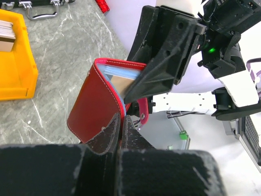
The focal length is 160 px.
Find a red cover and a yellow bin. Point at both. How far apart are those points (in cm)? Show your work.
Red cover: pixel (91, 108), depth ~ 16.5 cm
Yellow bin: pixel (16, 61), depth ~ 37.9 cm
Gap across the image ~ 25.3 cm
Depth gap = 37.9 - 16.5 = 21.4 cm
Total distance = sqrt(gap across the image**2 + depth gap**2) = sqrt(25.3**2 + 21.4**2) = 33.1 cm
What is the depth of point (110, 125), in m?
0.11
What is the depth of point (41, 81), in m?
0.42
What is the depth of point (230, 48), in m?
0.26
